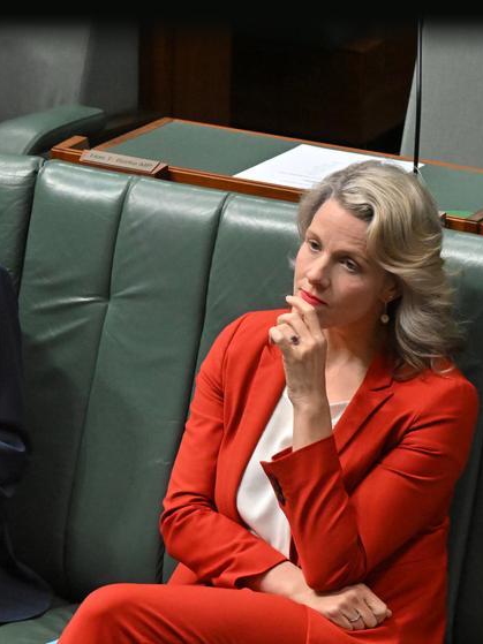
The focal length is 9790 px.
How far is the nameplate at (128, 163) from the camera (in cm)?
1450.8
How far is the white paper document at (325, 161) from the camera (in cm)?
1458.7
